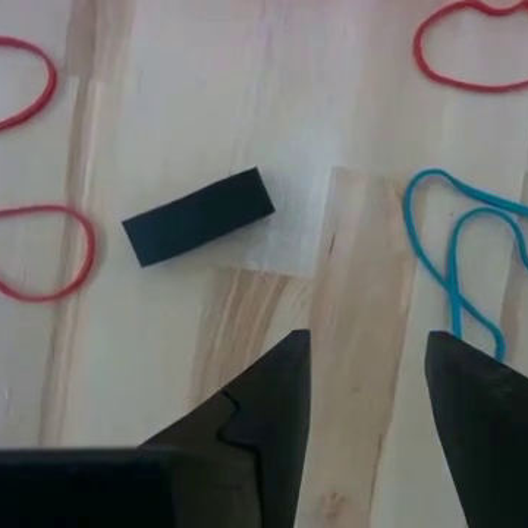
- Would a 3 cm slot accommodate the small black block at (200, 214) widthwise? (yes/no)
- yes
